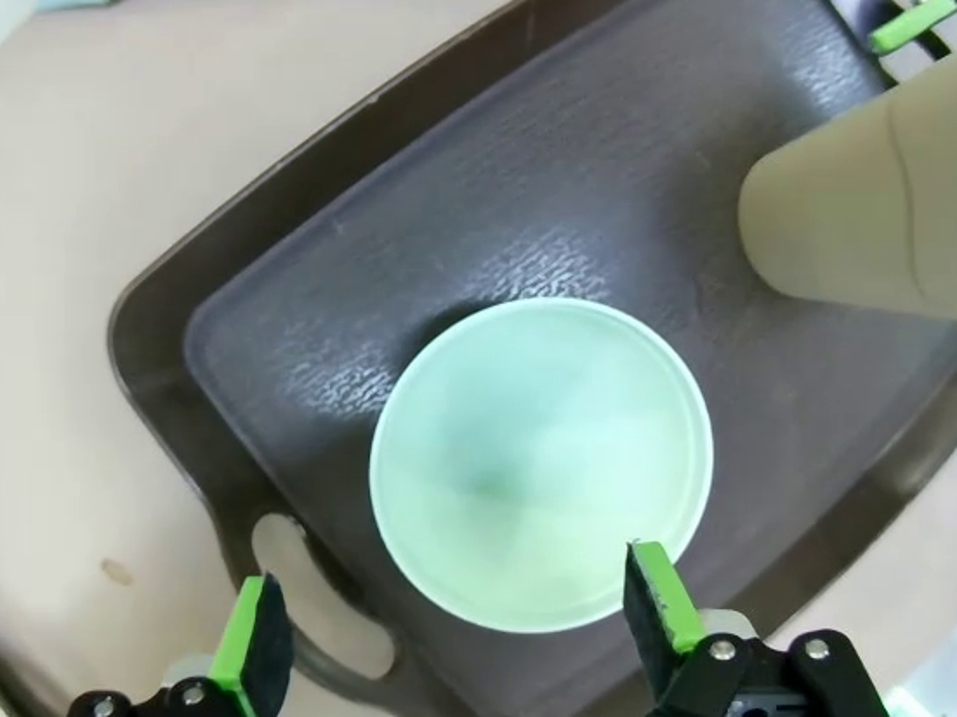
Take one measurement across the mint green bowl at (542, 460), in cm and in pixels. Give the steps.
Physical size ≈ 11.9 cm
Edges: (406, 578), (671, 348)
Apparent size = √((671 − 406)² + (578 − 348)²) = 351 px
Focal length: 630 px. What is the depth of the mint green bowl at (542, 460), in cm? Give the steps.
Depth = focal length × physical size ÷ apparent size = 630 × 11.9 ÷ 351 = 21.4 cm
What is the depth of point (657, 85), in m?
0.254
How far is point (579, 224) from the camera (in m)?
0.252
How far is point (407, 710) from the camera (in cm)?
24.8
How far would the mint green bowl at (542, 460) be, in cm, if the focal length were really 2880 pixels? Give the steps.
Depth = focal length × physical size ÷ apparent size = 2880 × 11.9 ÷ 351 = 97.6 cm
